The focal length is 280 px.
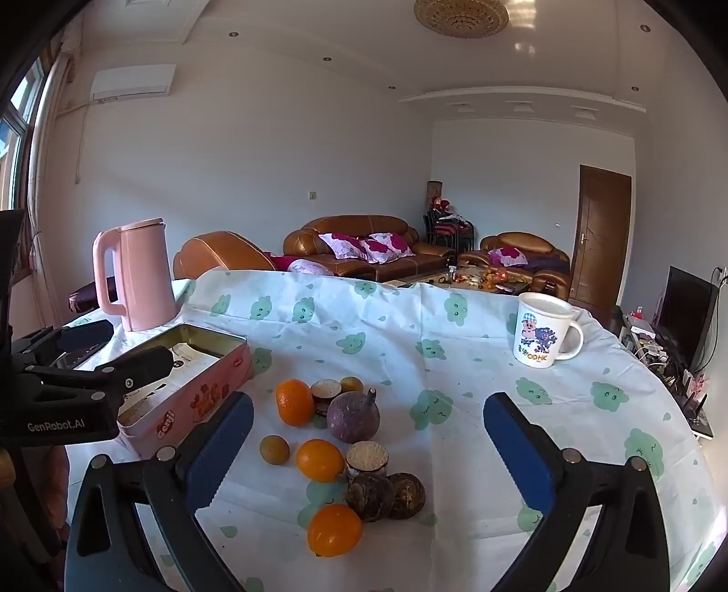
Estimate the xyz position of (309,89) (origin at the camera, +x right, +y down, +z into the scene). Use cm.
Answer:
(-65.9, -254.8, 237.5)

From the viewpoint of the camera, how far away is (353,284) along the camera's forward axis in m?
0.530

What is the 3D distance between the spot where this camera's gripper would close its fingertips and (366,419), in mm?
114

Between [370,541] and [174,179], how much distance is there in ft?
8.765

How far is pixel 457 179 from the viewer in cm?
415.3

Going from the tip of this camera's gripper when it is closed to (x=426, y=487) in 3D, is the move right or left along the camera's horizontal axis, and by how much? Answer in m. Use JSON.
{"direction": "right", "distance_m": 0.047}

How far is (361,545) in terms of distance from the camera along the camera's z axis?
144mm

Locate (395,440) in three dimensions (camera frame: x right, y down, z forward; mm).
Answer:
(27, 121, 248)

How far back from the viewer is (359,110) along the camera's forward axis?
9.733 feet

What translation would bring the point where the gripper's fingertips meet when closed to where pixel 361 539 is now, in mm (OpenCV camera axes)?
(-6, 122, 20)

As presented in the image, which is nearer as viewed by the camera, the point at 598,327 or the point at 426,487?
the point at 426,487

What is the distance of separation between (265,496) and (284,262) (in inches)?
65.20

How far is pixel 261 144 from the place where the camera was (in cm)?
227.1

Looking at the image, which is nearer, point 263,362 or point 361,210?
point 263,362

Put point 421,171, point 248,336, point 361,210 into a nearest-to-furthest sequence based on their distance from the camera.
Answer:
point 248,336
point 361,210
point 421,171

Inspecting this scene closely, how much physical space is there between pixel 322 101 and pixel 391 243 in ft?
6.450

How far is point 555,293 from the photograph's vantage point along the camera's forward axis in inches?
106.89

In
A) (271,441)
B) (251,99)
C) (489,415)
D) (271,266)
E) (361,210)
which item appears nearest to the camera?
(489,415)

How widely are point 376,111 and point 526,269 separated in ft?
9.604

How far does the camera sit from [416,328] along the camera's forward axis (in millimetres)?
483

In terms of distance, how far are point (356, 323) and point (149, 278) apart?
42.3 centimetres

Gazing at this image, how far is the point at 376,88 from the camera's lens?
9.901 feet

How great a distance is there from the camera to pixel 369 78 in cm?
270.0

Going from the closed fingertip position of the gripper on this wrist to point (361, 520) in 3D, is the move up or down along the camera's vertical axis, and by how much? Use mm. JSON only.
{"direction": "down", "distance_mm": 108}

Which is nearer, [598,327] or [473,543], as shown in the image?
[473,543]

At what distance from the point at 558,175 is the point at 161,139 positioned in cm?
488.2

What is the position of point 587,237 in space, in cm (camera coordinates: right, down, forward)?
(321.3, -111.5, 303.0)
